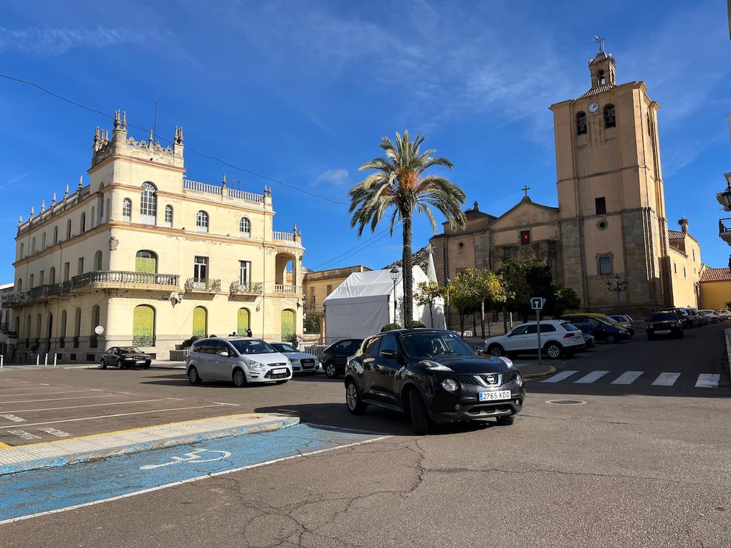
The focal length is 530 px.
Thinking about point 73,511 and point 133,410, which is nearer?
point 73,511

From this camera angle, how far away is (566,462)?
19.1 ft

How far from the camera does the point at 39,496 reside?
16.9 feet

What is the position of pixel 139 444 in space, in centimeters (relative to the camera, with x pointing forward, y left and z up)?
(707, 303, -229)

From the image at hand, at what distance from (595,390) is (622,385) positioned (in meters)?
1.28

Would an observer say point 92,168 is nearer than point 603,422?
No

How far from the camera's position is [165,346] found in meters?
39.4

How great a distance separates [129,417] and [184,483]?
569cm

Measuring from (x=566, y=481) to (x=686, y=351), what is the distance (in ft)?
67.4

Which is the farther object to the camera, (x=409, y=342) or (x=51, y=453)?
(x=409, y=342)

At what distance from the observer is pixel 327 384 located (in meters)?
17.4

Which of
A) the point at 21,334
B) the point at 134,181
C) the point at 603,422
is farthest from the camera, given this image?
the point at 21,334

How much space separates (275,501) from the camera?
15.8ft

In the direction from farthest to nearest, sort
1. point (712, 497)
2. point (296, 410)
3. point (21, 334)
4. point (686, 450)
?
1. point (21, 334)
2. point (296, 410)
3. point (686, 450)
4. point (712, 497)

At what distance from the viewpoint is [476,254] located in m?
61.8

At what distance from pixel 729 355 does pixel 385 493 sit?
55.1 ft

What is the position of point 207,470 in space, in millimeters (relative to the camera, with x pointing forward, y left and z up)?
(5973, 1789, -2223)

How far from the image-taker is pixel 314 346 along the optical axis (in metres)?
29.7

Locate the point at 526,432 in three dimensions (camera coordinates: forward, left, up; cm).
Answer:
(762, -232, -229)

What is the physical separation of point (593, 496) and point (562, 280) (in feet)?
180

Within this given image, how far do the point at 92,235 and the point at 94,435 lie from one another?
36898 mm

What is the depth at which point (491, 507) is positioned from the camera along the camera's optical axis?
4.45m

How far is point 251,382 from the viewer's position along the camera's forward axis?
17.5 meters
